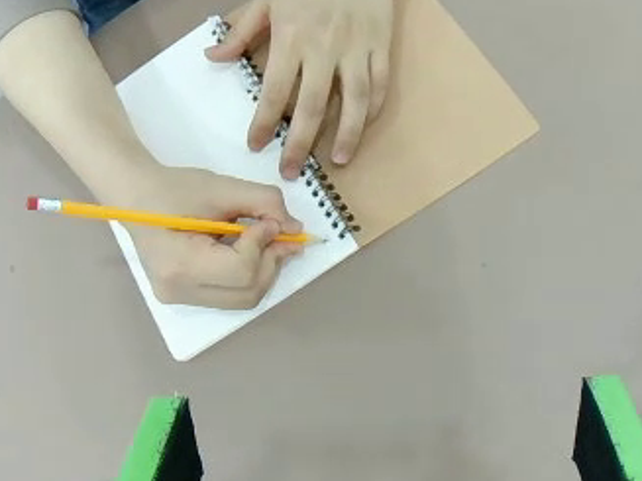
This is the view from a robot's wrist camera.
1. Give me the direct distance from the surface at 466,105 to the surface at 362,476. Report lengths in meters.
That's roughly 0.24 m.
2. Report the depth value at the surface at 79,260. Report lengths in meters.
Maybe 0.50 m.
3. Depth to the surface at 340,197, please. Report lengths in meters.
The camera is 0.46 m from the surface at 340,197.
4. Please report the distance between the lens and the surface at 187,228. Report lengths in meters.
It's 0.42 m away.
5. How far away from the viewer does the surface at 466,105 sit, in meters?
Looks like 0.45 m.
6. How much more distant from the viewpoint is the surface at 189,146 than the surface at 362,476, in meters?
By about 0.07 m.
